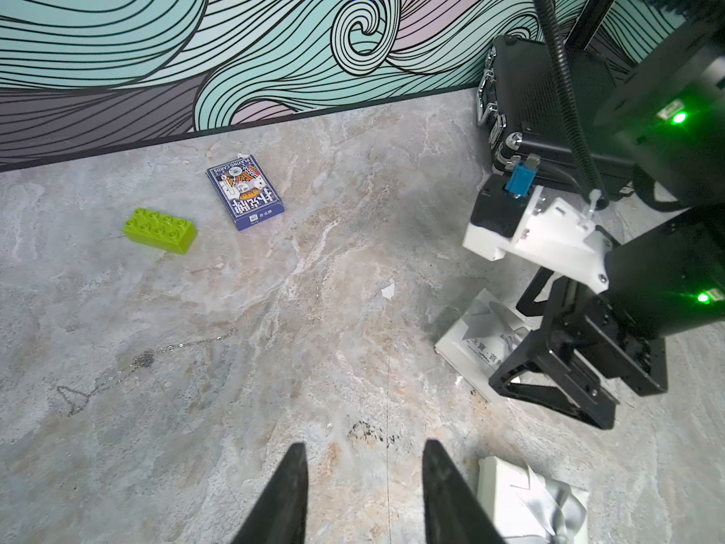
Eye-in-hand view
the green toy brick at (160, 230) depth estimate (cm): 33
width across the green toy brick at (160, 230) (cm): 4
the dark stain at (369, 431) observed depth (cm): 27
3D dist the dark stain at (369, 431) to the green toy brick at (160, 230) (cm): 29
